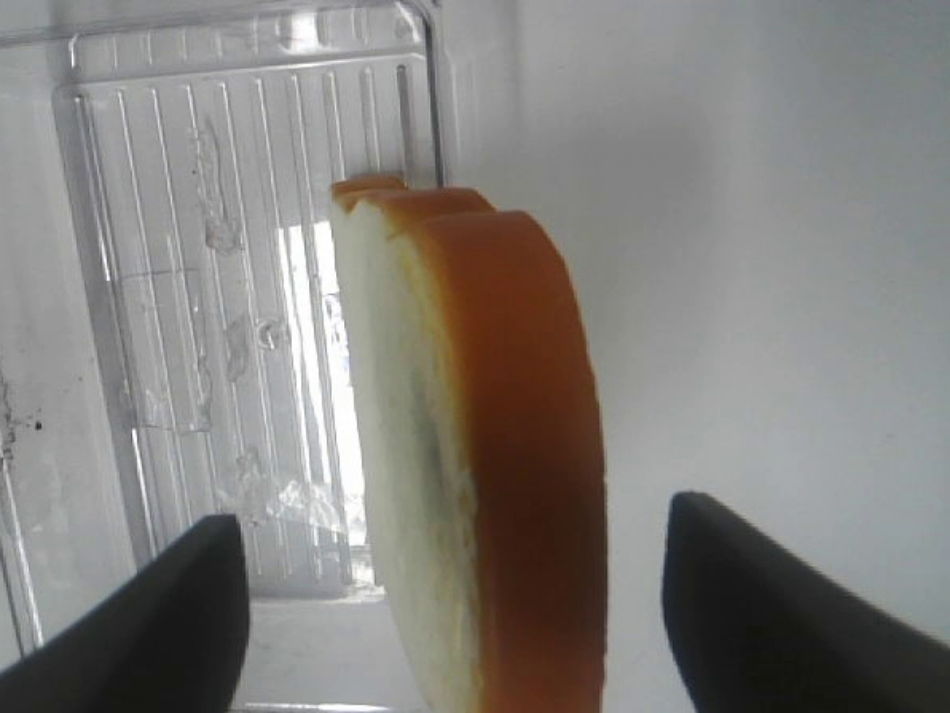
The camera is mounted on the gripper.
[request] you're the gripper. is the bread slice at 472,477 less than 0.03 m from your fingertips? Answer yes or no.
[reply] Yes
